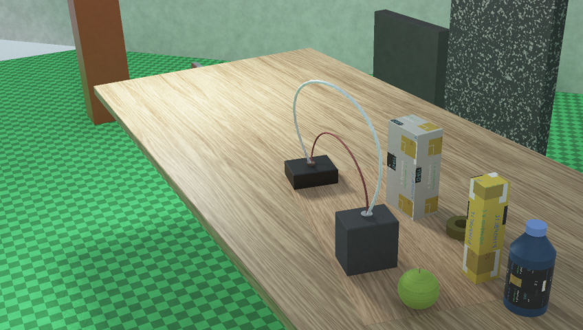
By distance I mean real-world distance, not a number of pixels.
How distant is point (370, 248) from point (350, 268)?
0.159 feet

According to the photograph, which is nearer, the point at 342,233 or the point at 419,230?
the point at 342,233

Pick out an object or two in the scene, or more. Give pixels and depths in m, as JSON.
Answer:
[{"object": "bottle", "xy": [530, 271], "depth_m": 0.996}, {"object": "box", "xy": [413, 166], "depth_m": 1.258}]

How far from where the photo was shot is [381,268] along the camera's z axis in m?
1.152

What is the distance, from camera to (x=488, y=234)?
3.524 feet

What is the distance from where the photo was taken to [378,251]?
3.723 feet

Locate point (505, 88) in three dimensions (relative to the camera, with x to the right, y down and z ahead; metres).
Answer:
(0.737, -0.264, 2.302)

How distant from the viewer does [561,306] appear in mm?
1052

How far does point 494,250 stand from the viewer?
1094 millimetres

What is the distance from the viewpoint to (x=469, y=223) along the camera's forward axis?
1.093 metres

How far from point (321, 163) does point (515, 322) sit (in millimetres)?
580

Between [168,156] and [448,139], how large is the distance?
68.9 cm

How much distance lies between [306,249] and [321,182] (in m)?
0.250

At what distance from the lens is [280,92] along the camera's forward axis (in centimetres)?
200.6

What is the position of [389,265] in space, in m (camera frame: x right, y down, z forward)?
(0.169, 0.174, 1.154)

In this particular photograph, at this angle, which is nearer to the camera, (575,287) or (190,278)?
(575,287)

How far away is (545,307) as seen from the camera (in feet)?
3.388

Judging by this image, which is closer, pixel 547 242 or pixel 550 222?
pixel 547 242
